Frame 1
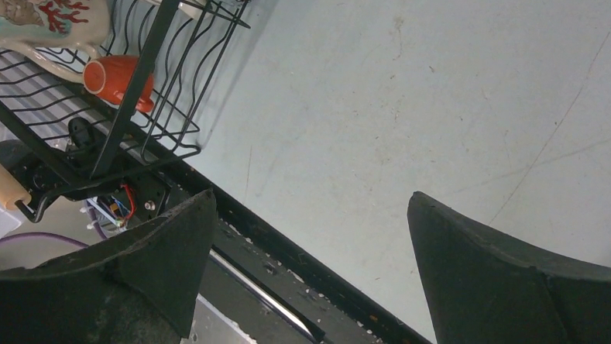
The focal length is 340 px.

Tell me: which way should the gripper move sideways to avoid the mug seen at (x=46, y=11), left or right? right
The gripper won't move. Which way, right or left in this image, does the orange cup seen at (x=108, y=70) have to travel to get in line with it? right
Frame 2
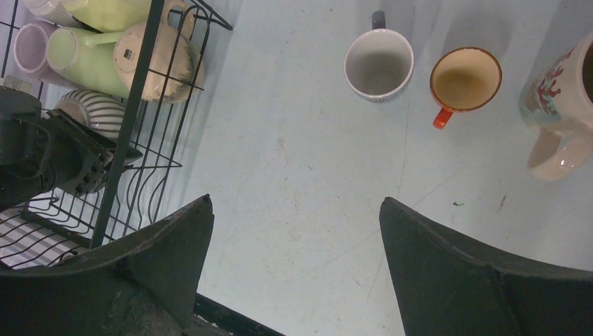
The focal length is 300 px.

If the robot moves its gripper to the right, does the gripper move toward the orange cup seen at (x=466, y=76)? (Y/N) Y
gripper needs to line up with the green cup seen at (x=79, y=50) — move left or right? left
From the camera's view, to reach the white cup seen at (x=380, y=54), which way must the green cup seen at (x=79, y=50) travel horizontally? right
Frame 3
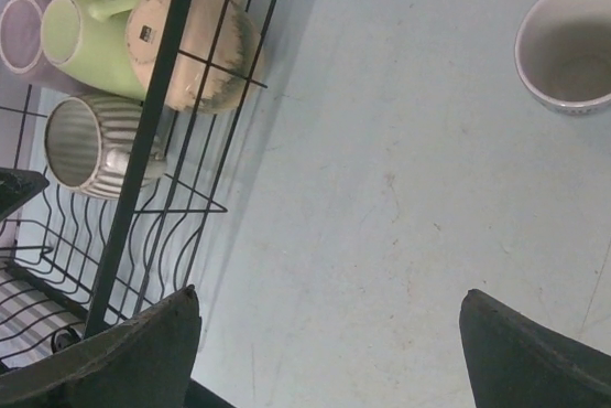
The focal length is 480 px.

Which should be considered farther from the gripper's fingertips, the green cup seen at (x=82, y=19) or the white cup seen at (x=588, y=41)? green cup
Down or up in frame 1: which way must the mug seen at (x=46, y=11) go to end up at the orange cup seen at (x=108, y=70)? down
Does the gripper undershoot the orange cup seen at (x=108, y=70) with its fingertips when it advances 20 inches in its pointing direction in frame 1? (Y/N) N
